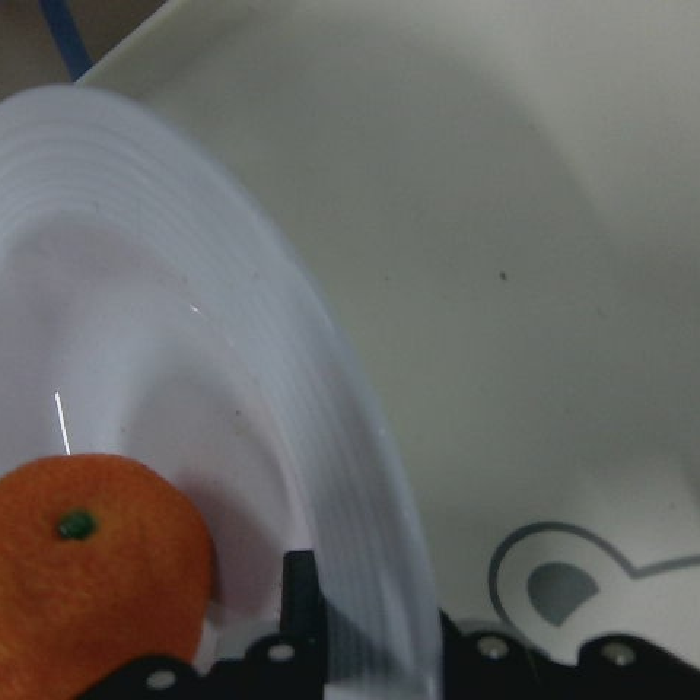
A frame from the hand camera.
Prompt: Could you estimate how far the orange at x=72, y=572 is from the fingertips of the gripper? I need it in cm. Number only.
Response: 7

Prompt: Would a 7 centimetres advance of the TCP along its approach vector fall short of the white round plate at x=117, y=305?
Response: No

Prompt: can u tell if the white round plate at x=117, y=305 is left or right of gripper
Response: left

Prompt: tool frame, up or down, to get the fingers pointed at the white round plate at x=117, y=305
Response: up

